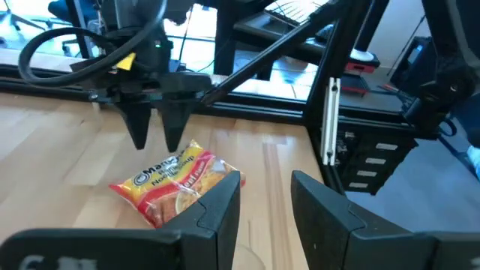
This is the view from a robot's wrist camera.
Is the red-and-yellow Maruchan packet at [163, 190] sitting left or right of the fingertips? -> left
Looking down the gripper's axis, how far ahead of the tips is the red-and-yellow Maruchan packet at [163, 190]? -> 167 mm
